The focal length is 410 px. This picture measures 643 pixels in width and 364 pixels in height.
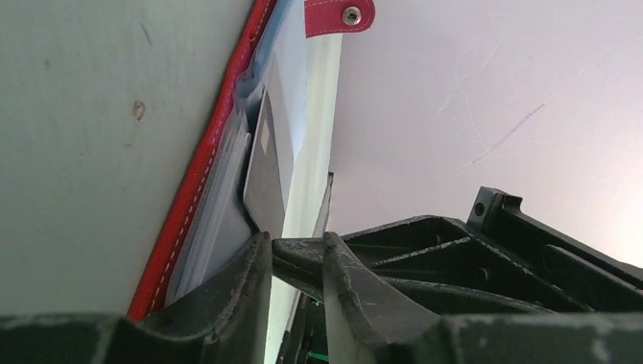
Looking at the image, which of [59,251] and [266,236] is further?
[266,236]

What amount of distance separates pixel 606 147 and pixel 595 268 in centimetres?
62.2

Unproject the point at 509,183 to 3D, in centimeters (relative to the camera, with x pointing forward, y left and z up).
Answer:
(69.1, -30.7, -0.4)

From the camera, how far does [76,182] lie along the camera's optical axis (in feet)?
0.204

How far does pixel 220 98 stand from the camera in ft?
0.381

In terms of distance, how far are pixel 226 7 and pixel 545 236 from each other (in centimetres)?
14.1

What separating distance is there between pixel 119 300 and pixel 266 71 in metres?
0.082

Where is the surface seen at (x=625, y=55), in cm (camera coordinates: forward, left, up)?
(59.4, -42.0, 17.5)

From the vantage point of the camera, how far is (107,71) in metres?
0.067

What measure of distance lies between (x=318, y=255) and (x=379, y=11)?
21.07 inches

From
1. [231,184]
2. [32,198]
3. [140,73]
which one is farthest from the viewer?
[231,184]

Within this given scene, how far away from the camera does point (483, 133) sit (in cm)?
66.3

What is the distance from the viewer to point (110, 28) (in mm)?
66

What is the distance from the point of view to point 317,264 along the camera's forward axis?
0.150 meters

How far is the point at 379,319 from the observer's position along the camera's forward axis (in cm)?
7.3

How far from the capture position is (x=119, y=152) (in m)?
0.073

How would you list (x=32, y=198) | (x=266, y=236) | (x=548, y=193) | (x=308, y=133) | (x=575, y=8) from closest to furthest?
(x=32, y=198), (x=266, y=236), (x=308, y=133), (x=575, y=8), (x=548, y=193)

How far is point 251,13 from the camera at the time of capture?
138mm

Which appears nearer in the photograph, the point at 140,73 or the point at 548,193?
the point at 140,73

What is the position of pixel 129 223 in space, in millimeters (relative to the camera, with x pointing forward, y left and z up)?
(79, 38, -8)

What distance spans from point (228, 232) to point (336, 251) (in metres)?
0.031

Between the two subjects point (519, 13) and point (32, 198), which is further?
point (519, 13)

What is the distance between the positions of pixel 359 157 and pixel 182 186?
0.616m
